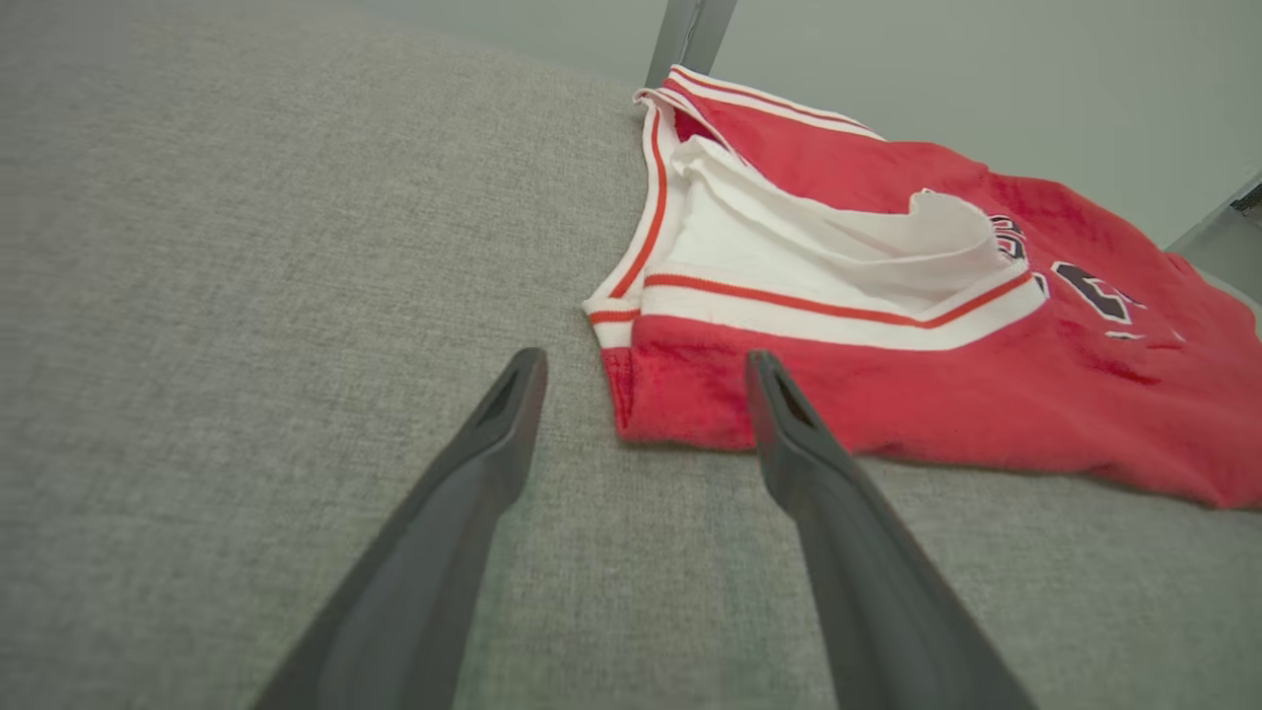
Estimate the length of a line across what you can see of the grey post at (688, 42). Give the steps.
Actual size ≈ 7.4 cm
Opposite edges: (658, 34), (717, 51)
Size in the image = √((717 − 658)² + (51 − 34)²) = 61 px
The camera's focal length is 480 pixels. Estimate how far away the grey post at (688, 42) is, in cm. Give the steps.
Distance = focal length × actual size / size in the image = 480 × 7.4 / 61 = 58.2 cm
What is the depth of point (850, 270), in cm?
16.3
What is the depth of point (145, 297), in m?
0.113
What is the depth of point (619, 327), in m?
0.136
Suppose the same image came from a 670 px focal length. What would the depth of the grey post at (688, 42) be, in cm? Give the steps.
Distance = focal length × actual size / size in the image = 670 × 7.4 / 61 = 81.3 cm
